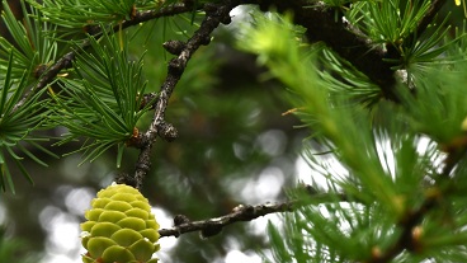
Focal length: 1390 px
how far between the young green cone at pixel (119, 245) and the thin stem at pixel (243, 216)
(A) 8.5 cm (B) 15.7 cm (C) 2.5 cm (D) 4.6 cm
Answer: (D) 4.6 cm
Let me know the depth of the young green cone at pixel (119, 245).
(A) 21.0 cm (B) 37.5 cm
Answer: (B) 37.5 cm
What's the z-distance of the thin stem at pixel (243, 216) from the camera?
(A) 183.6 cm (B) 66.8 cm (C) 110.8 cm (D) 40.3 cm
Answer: (D) 40.3 cm
